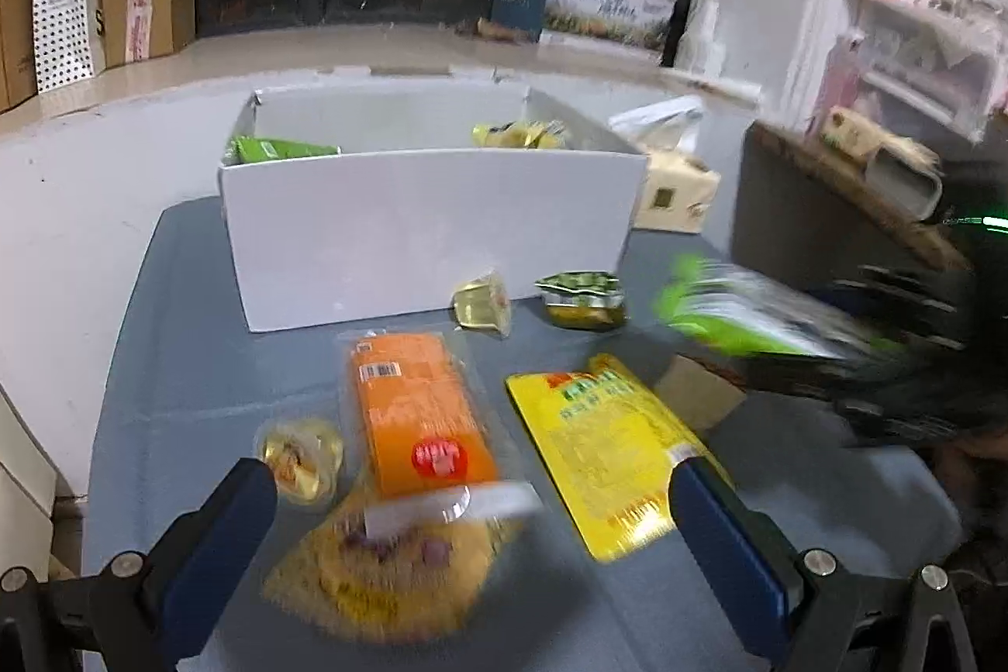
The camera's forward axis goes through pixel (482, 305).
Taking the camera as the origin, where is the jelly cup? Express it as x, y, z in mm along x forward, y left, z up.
[208, 83, -64]
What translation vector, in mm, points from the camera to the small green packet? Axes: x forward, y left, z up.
[322, -73, 17]
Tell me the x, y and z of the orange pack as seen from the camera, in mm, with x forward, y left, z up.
[236, 28, -46]
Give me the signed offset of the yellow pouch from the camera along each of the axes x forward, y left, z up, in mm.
[235, -69, -68]
